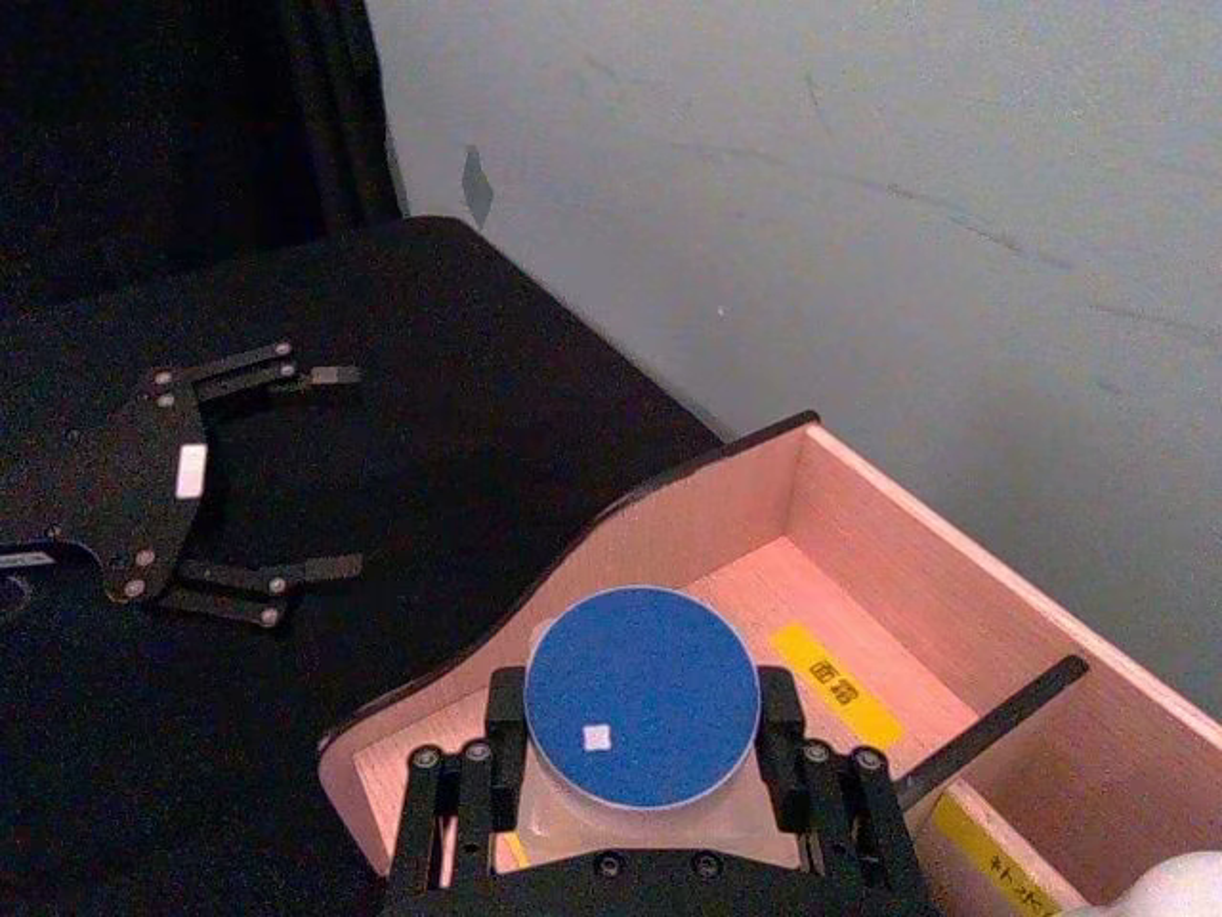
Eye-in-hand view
**How broad is the blue lid?
1. 9.8 centimeters 2. 4.6 centimeters 3. 21.1 centimeters**
2

**Camera-to-blue lid range?
1. 14.5 centimeters 2. 9.5 centimeters 3. 33.9 centimeters 4. 22.2 centimeters**
1

